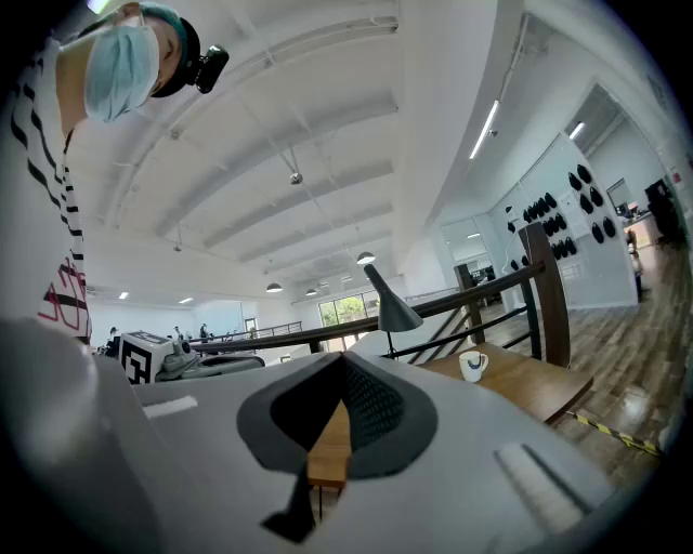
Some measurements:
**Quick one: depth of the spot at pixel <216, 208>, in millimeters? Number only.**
3008

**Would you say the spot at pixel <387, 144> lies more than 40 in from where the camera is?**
Yes

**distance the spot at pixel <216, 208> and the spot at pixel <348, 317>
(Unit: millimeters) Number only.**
5438

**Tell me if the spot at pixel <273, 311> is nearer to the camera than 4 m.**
No

